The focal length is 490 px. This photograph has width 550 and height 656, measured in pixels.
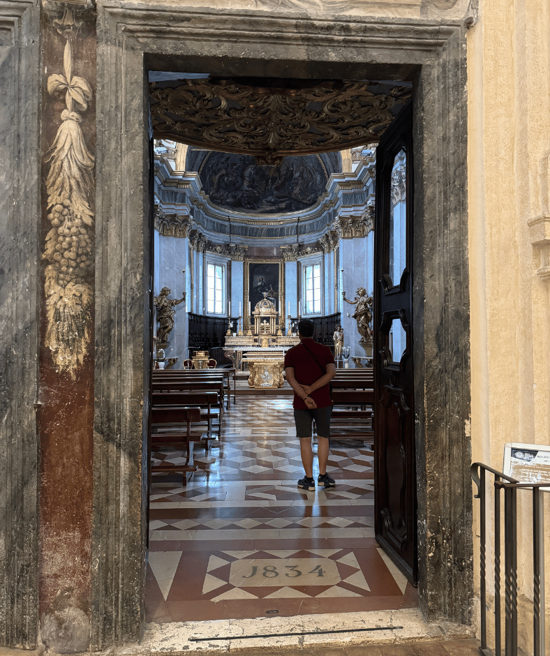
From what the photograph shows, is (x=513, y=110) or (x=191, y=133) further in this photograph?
(x=191, y=133)

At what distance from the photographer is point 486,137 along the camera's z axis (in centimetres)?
246

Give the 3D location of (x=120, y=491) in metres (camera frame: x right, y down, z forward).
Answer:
(-0.74, 0.78, 2.33)

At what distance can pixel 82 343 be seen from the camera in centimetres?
238

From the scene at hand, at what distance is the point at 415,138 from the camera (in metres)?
2.60

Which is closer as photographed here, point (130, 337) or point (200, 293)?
point (130, 337)

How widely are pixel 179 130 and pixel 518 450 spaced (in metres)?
3.49

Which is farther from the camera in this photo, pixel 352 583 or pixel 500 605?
pixel 352 583

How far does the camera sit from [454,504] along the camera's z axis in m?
2.43

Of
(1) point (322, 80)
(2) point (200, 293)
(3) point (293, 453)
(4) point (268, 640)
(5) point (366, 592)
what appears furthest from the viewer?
(2) point (200, 293)

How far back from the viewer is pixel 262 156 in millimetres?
4406

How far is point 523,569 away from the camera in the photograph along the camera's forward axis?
2324 millimetres

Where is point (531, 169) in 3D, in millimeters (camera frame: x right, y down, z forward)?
(1221, -756, 2311)

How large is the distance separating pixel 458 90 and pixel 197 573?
3059mm

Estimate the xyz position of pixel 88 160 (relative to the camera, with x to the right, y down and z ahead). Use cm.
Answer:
(-92, -82, 238)

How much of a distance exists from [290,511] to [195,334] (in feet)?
54.7

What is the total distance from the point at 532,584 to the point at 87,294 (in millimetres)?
2532

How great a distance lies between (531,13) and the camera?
2.36 meters

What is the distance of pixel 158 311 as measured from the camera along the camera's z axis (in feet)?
50.0

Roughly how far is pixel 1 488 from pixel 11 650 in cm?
72

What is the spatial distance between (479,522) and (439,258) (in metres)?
1.34

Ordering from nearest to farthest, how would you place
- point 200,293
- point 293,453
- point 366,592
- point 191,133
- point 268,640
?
point 268,640
point 366,592
point 191,133
point 293,453
point 200,293

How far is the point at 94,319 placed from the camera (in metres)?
2.36
